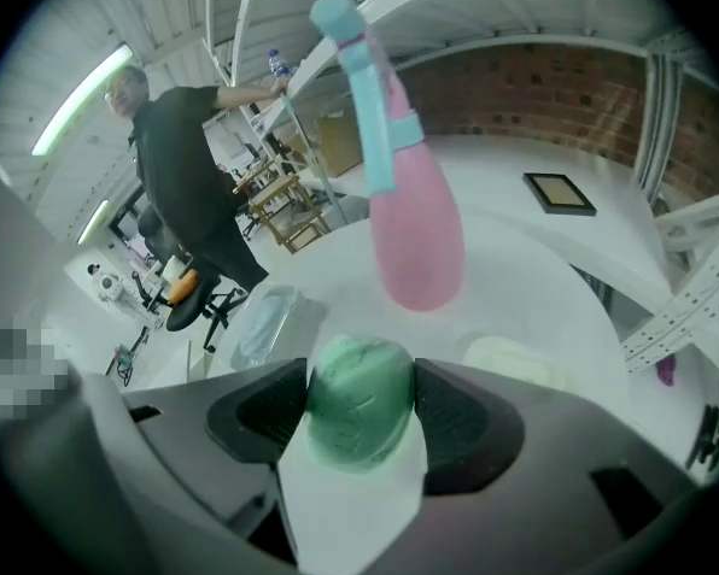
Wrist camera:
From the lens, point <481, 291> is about 0.161 metres away.
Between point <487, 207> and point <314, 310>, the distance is 0.366 metres.
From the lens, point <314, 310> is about 0.232 metres away.
